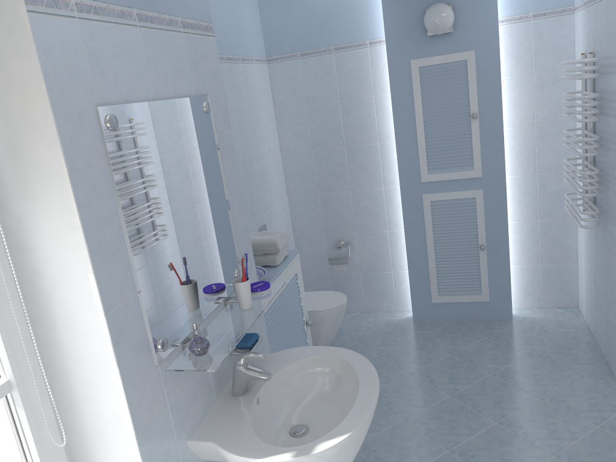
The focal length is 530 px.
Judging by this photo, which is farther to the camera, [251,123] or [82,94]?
[251,123]

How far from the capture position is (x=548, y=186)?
368 centimetres

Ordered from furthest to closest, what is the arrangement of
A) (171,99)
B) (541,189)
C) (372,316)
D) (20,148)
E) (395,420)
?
(372,316)
(541,189)
(395,420)
(171,99)
(20,148)

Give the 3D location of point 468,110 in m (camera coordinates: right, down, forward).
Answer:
(1.05, -0.78, 3.48)

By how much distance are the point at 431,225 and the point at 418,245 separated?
0.18 m

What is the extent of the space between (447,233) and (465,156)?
546mm

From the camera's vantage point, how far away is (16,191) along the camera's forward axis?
3.95 ft

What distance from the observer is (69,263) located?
122 centimetres

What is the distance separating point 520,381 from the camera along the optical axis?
306cm

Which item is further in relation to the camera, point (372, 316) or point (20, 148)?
point (372, 316)

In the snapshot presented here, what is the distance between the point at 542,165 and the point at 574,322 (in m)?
1.10

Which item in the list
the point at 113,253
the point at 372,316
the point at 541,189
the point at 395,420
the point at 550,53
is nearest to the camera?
the point at 113,253

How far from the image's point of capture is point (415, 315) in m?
3.98

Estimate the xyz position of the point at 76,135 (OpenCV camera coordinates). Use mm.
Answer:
(-515, -212, 1189)

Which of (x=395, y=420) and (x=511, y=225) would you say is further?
(x=511, y=225)

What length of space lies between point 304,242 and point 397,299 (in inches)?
34.0

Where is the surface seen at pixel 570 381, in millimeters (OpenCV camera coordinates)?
(1477, 844, 3000)

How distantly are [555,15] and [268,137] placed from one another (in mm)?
2034

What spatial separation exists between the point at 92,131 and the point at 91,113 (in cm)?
4

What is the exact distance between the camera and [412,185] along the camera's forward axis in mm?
3711

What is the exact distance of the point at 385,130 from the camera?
3.85 meters

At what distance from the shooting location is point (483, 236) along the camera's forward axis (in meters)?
3.67

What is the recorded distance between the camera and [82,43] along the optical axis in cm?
123
